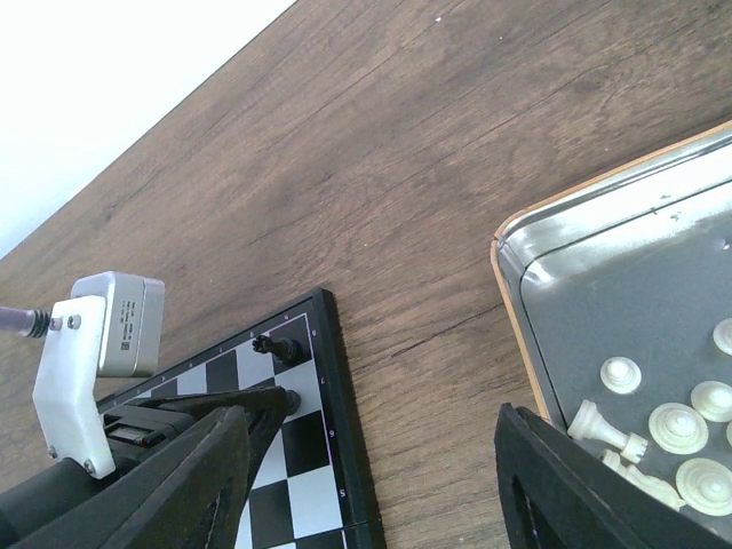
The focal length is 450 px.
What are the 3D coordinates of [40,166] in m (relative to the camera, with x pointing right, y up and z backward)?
(-0.439, 0.147, -0.599)

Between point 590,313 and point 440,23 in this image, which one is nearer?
point 590,313

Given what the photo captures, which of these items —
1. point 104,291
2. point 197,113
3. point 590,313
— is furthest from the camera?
point 197,113

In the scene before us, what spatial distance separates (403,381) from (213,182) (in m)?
0.29

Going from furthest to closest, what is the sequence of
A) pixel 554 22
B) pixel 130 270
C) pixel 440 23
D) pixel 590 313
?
pixel 130 270, pixel 440 23, pixel 554 22, pixel 590 313

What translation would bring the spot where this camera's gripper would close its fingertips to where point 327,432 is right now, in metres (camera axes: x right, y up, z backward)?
(-0.022, -0.057, -0.162)

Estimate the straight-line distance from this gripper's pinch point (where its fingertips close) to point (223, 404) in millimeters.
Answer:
140

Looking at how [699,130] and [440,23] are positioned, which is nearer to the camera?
[699,130]

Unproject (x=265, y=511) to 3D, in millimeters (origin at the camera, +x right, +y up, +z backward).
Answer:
(-58, -140, -261)

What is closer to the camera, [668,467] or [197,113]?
[668,467]

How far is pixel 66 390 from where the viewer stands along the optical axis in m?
0.17

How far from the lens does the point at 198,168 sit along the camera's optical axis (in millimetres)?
462

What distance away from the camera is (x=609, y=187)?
18.7cm

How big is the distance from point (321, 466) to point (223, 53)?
49.3 centimetres

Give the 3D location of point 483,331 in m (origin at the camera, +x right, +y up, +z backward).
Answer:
(0.066, -0.031, -0.246)

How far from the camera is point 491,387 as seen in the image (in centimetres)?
23.3

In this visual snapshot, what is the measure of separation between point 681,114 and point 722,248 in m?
0.08

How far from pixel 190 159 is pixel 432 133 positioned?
0.29 m

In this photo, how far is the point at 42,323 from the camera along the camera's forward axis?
0.19 m

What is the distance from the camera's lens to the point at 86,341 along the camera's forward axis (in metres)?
0.17

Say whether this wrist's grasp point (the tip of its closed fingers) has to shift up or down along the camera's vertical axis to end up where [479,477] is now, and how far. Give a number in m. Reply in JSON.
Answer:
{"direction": "down", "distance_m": 0.067}

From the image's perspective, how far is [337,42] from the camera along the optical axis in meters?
0.41

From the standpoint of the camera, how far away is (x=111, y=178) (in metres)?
0.57

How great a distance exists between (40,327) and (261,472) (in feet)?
0.49

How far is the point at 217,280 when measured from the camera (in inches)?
15.08

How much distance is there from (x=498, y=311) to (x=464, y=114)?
0.14 metres

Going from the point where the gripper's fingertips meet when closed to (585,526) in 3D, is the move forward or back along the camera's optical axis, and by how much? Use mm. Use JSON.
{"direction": "back", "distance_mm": 33}
